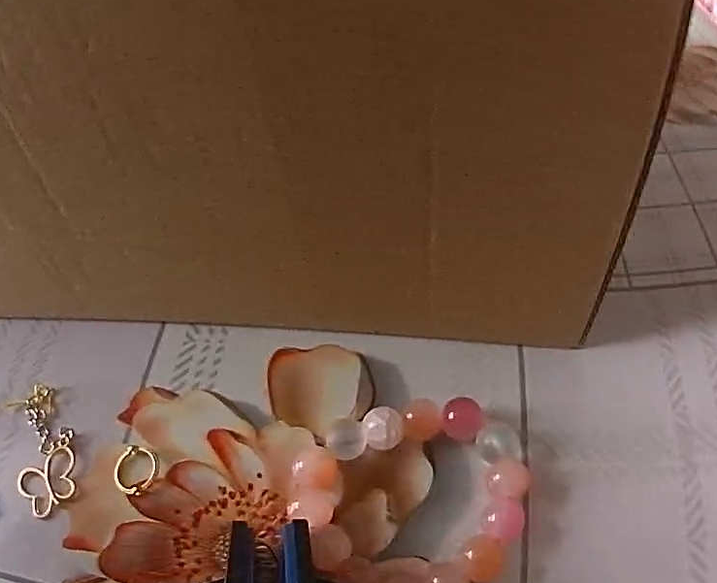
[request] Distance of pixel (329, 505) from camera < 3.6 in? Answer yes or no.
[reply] no
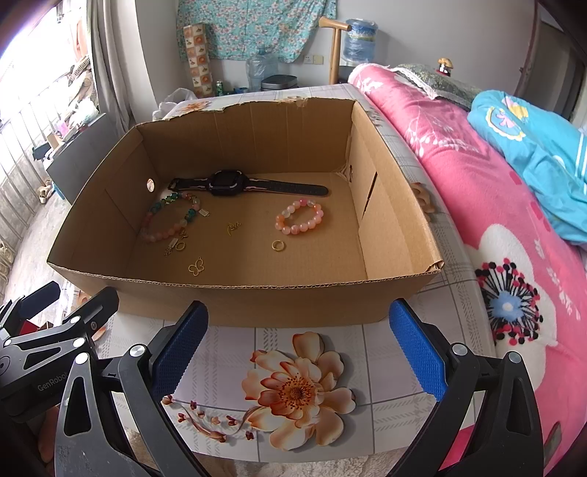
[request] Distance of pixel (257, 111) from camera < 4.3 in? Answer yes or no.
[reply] no
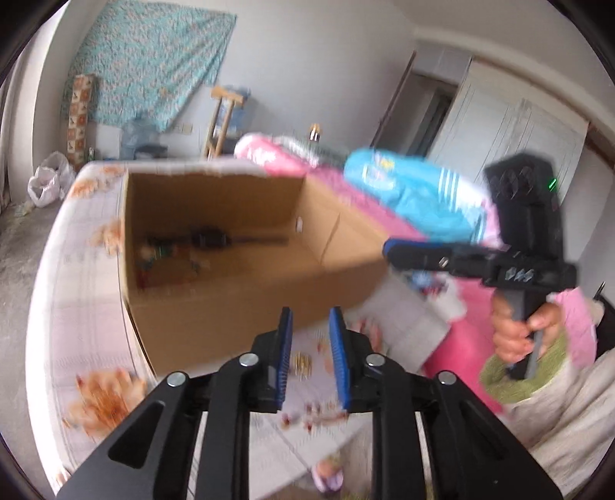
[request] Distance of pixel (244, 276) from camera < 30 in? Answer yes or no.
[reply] yes
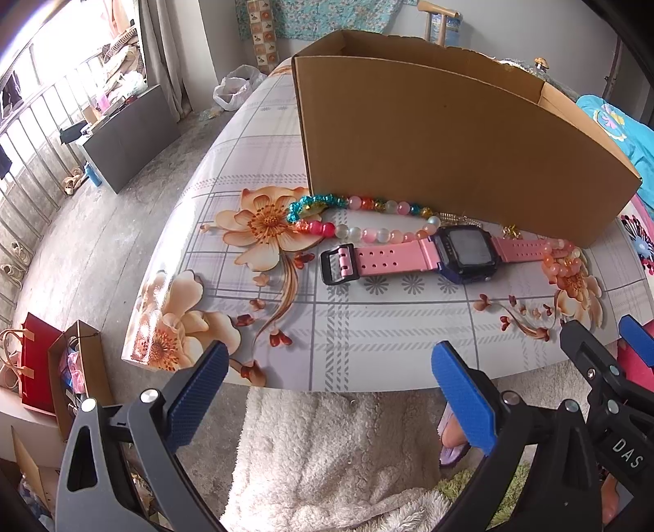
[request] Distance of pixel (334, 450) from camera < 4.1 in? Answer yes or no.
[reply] no
